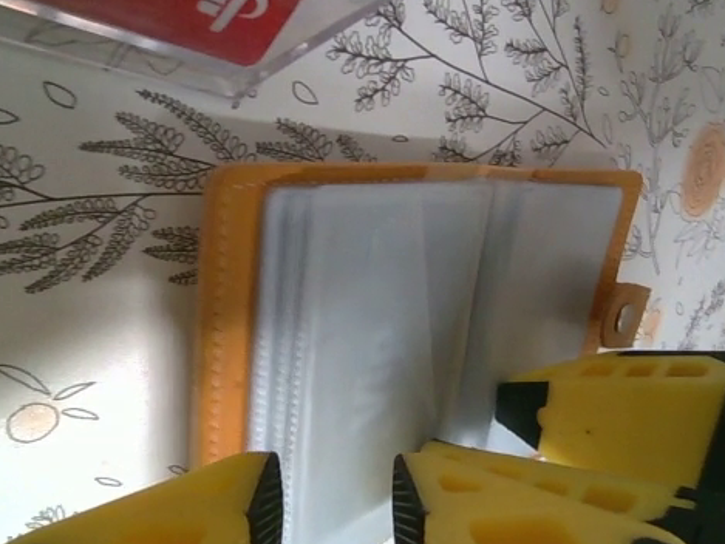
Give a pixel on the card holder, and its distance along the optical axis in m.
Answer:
(415, 306), 0.147 m

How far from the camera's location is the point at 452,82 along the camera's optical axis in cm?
14.9

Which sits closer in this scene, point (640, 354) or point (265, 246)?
point (265, 246)

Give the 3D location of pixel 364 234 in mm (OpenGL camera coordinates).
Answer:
(0, 8, -129)

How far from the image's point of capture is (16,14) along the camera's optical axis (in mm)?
87

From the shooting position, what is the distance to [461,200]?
0.489 feet

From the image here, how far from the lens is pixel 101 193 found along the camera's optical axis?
0.102 m

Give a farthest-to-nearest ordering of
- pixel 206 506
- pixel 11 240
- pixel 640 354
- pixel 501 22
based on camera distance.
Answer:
pixel 640 354
pixel 501 22
pixel 11 240
pixel 206 506

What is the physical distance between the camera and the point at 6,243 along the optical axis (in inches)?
3.74

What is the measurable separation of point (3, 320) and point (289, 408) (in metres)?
0.058

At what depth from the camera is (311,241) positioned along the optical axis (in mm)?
119

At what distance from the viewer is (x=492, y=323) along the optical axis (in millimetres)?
172

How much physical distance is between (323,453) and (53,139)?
8.7 centimetres

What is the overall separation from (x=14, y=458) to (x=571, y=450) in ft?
0.475

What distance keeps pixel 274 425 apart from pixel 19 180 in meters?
0.068

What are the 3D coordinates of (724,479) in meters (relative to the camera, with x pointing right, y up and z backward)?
(0.091, -0.052, -0.157)

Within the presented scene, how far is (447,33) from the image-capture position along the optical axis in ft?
0.471

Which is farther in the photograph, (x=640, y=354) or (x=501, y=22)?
(x=640, y=354)
